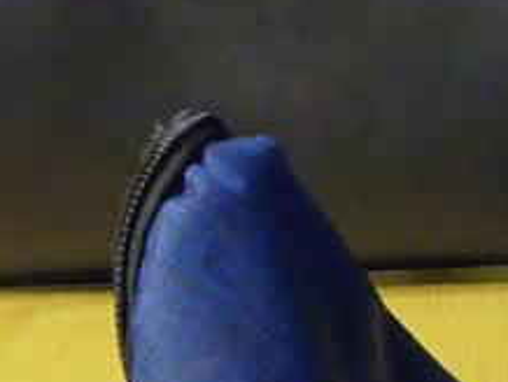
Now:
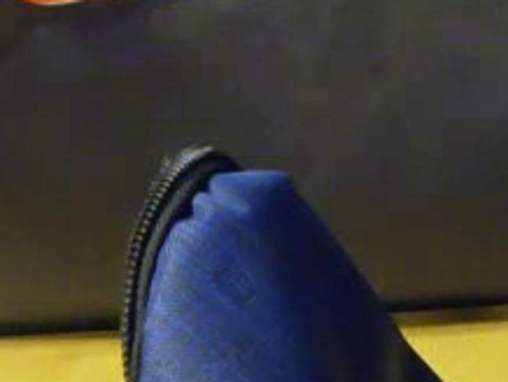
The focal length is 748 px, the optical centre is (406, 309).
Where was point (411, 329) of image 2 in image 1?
[386, 290]
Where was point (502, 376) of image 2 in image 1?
[475, 337]
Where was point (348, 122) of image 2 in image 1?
[321, 74]
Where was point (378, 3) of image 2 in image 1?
out of view
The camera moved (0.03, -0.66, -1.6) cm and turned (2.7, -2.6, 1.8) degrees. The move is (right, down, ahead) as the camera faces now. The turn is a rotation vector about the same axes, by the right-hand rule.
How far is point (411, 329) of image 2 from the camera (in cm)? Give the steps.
In image 1: (386, 290)
Lens distortion: small
With the camera's turn undone = (386, 290) rotated by (-2.7, 2.6, -1.8) degrees = (420, 325)
Shift in x = 420 - 411 = 9 px, too small to triangulate
Depth by eye ≈ 57.0 cm
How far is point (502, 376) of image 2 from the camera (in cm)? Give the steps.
In image 1: (475, 337)
Lens distortion: too large to triangulate
Depth by eye ≈ 51.4 cm
